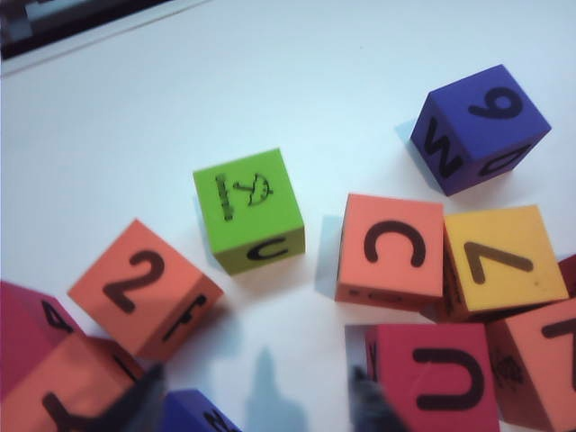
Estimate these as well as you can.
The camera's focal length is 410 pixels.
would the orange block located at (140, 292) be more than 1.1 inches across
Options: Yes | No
Yes
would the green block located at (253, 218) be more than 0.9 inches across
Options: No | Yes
Yes
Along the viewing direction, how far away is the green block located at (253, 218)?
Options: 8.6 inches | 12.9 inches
8.6 inches
